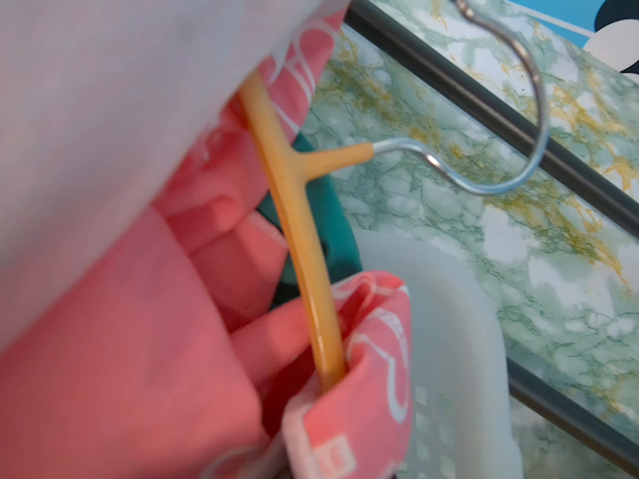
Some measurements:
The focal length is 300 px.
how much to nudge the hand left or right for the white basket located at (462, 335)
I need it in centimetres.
Right by 4.7 centimetres
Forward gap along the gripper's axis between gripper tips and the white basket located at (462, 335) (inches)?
1.4 inches
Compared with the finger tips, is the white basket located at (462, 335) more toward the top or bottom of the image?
Top
